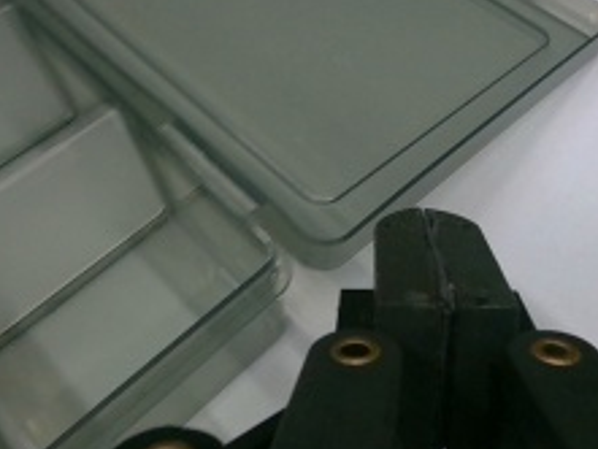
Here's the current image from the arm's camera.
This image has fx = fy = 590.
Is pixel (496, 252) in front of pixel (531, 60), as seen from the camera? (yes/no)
yes
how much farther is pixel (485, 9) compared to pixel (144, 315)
4.1 cm
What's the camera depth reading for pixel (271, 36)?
19.7 cm
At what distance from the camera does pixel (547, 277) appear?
14.8 cm
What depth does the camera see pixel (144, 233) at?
16.1 cm
